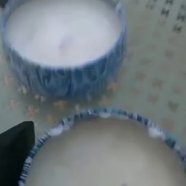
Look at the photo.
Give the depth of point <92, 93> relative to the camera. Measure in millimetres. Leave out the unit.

135

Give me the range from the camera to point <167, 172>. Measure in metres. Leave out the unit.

0.073

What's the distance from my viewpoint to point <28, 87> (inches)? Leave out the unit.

5.0

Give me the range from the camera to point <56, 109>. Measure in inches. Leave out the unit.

5.2

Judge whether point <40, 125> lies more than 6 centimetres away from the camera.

Yes

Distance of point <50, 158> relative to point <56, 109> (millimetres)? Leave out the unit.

57

